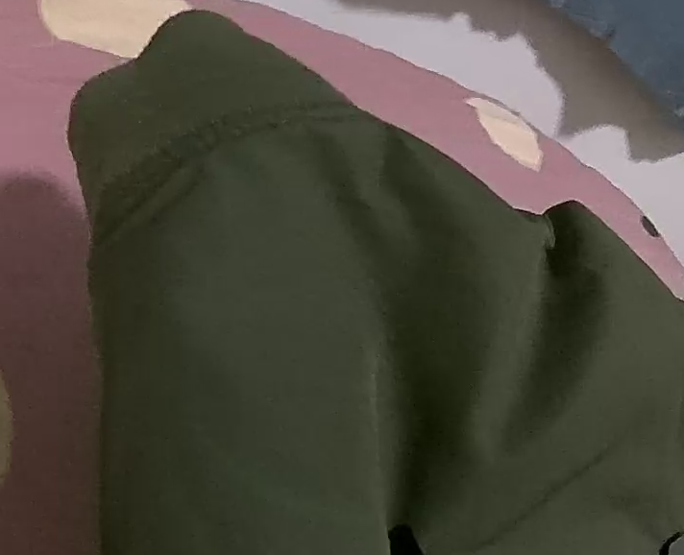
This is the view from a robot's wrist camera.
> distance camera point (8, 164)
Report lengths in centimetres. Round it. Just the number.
21
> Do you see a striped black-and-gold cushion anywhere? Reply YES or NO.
NO.
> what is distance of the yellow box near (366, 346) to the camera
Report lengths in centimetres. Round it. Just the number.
Not in frame.
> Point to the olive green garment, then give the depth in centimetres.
(354, 327), 12 cm
